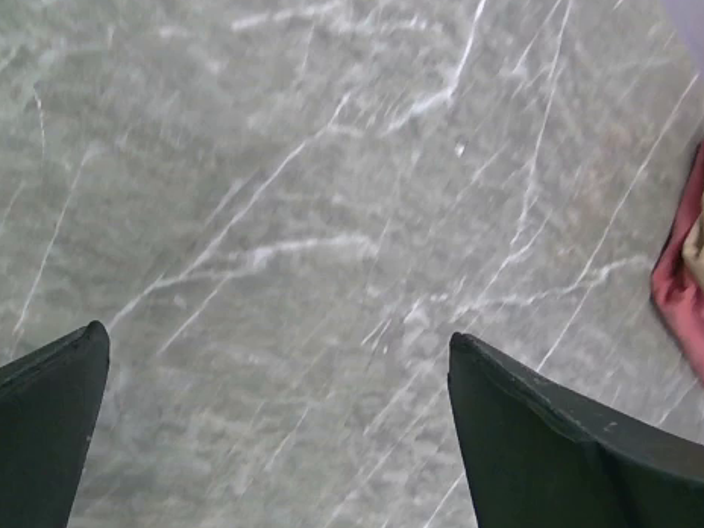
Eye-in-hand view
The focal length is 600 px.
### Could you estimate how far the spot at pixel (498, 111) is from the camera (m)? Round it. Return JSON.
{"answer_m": 0.48}

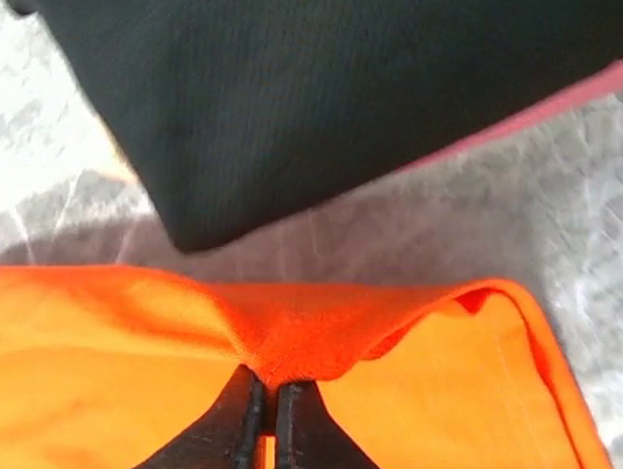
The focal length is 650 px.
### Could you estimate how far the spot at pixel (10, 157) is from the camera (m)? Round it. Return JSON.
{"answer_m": 0.26}

